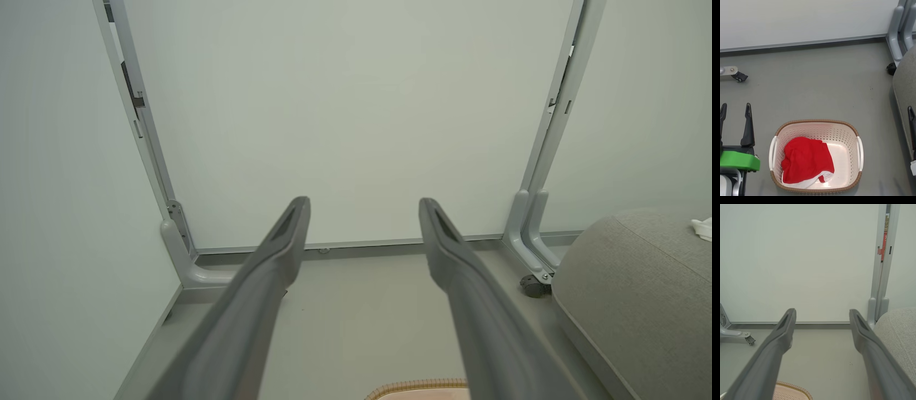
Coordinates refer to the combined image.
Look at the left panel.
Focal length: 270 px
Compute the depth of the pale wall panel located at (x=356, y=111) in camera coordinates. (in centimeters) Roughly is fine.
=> 64 cm
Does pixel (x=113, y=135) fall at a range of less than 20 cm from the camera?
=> nope
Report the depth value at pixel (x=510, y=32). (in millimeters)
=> 601 mm
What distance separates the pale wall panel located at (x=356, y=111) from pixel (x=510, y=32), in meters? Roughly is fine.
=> 0.39 m
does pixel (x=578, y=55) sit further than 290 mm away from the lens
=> yep
